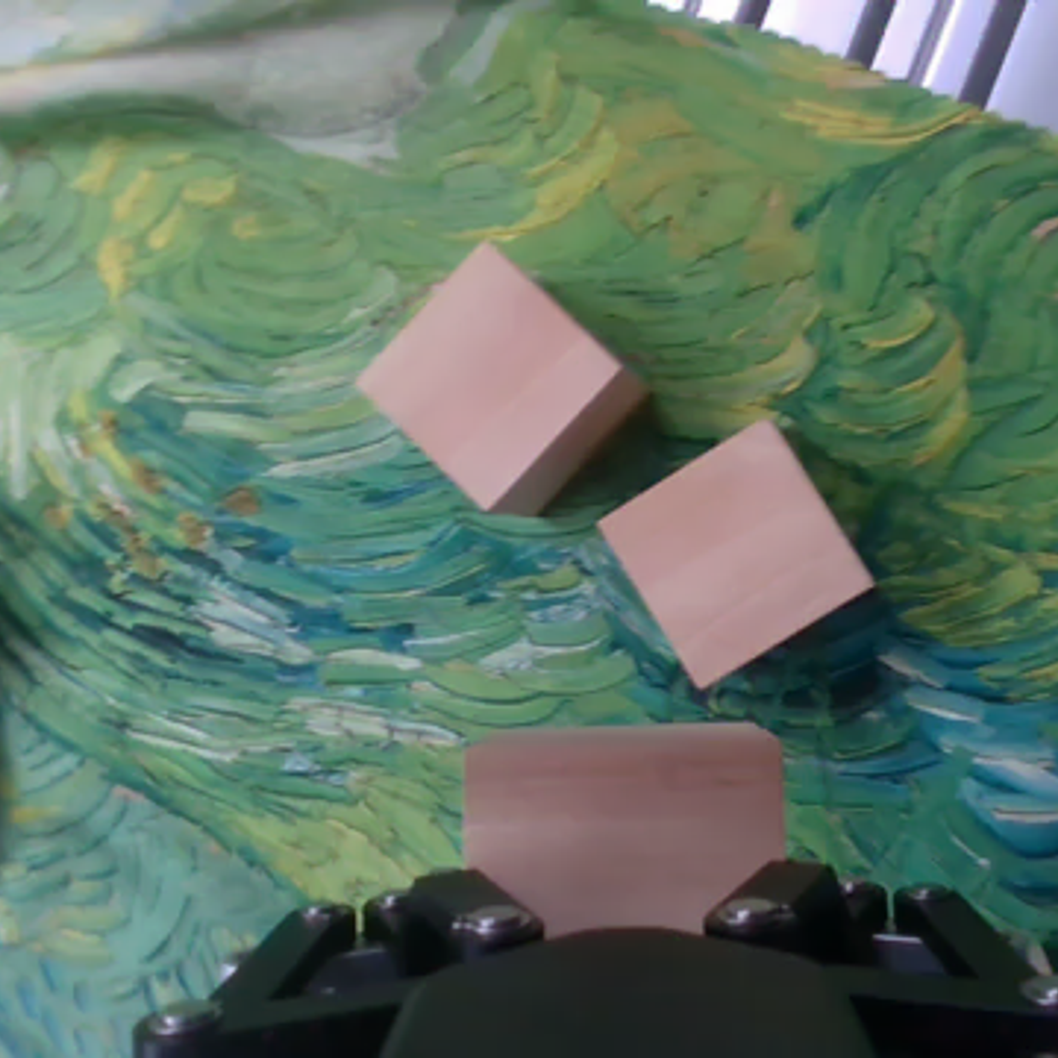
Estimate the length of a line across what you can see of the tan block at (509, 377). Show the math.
True size ≈ 5.9 cm
Edges: (433, 458), (568, 315)
Size in pixels = √((568 - 433)² + (458 - 315)²) = 197 px
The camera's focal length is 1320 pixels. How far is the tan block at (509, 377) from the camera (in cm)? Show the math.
Depth = focal length × true size / size in pixels = 1320 × 5.9 / 197 = 39.5 cm
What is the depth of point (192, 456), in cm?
47.6
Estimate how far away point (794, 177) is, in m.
0.444
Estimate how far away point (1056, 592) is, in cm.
42.8
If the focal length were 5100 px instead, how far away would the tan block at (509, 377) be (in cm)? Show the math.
Depth = focal length × true size / size in pixels = 5100 × 5.9 / 197 = 152.7 cm
